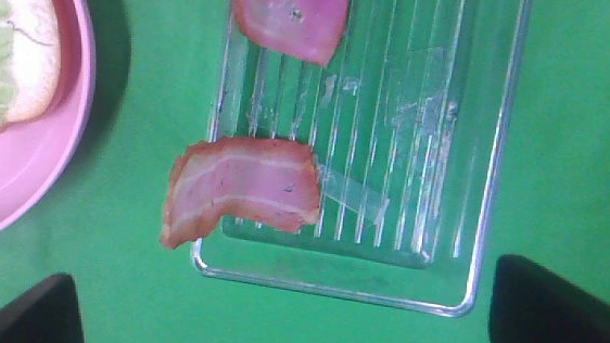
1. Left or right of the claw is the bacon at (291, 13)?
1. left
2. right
2
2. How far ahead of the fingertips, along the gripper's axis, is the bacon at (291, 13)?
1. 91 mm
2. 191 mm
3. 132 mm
2
